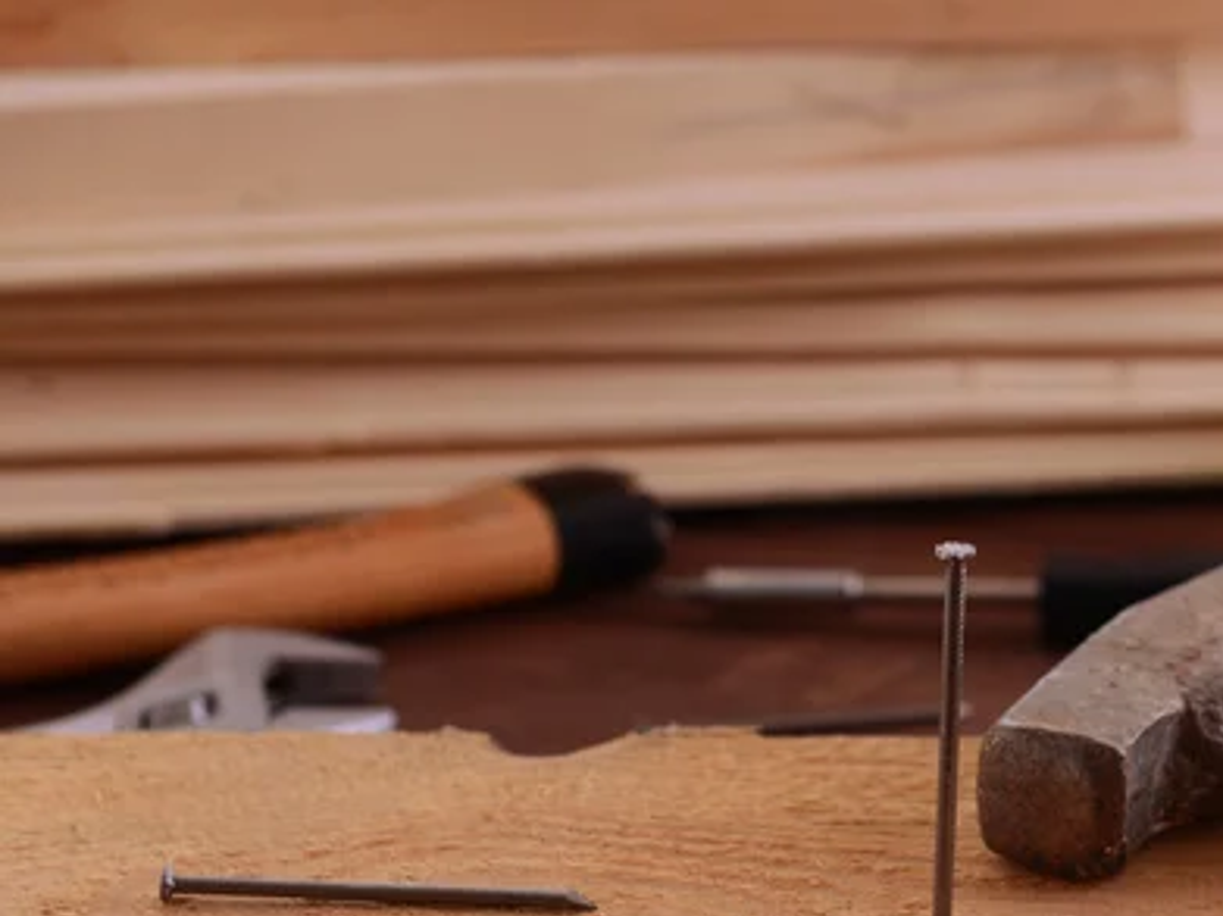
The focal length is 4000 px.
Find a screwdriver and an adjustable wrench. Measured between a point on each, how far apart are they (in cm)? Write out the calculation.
Screwdriver: pixel (1115, 586), depth ≈ 84.0 cm
Adjustable wrench: pixel (245, 689), depth ≈ 79.9 cm
Offset across the image ≈ 17.7 cm
Depth offset = 84.0 - 79.9 = 4.1 cm
Straight-line distance = √(offset across the image² + depth offset²) = √(17.7² + 4.1²) = 18.2 cm
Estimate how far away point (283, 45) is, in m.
0.913
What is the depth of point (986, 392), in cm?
92.6
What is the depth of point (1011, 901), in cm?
67.7
